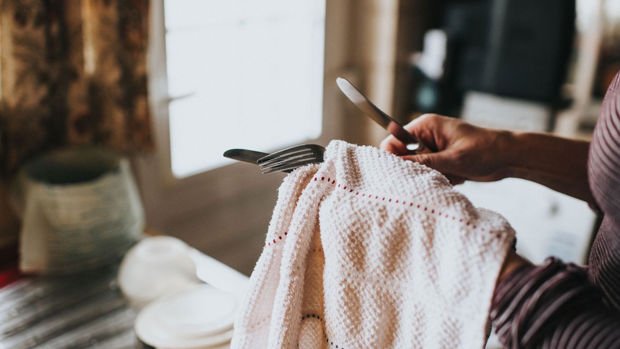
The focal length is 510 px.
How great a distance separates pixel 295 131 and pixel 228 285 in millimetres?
1080

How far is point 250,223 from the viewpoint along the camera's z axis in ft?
6.34

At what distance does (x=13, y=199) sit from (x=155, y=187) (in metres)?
0.46

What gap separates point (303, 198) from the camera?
19.4 inches

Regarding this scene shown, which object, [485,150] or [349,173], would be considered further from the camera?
[485,150]

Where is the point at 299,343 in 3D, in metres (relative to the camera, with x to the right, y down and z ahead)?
(-0.01, 0.17, 0.51)

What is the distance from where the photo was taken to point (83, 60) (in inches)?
46.3

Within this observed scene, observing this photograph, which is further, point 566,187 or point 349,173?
point 566,187

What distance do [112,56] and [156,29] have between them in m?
0.27

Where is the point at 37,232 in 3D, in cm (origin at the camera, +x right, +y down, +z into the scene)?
(-57, 12, 106)

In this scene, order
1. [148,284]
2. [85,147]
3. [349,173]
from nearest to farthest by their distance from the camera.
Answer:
[349,173] < [148,284] < [85,147]

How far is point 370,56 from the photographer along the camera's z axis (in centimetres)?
208

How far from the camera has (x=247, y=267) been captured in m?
2.01

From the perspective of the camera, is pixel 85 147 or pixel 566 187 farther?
pixel 85 147

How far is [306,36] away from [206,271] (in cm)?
116

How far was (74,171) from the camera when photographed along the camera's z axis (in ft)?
3.99

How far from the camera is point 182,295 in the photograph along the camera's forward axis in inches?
35.3

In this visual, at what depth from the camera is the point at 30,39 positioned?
106cm

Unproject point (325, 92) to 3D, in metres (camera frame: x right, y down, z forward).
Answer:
(0.06, -0.33, 2.05)

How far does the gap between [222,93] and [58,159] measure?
64cm

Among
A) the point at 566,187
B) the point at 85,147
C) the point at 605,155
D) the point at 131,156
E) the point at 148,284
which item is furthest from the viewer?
the point at 131,156

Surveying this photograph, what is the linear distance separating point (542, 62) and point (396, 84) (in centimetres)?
56

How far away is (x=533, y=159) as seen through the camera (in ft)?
2.23
